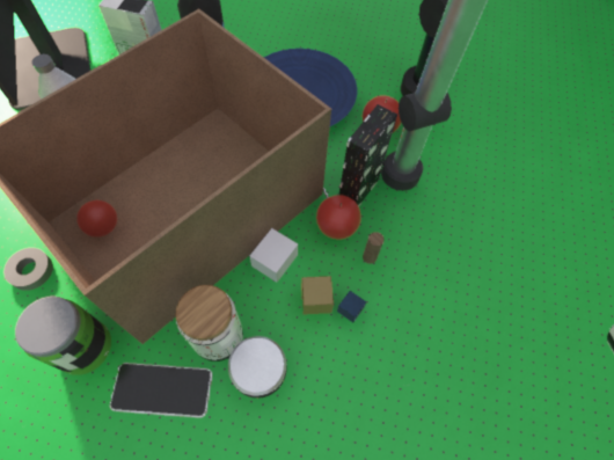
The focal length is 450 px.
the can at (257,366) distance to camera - 0.642 metres
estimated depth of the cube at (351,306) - 0.693 metres
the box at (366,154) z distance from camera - 0.663 metres
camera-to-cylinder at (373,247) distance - 0.708 metres
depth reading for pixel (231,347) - 0.641 metres
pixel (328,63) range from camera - 0.969 metres
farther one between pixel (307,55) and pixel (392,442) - Pixel (307,55)
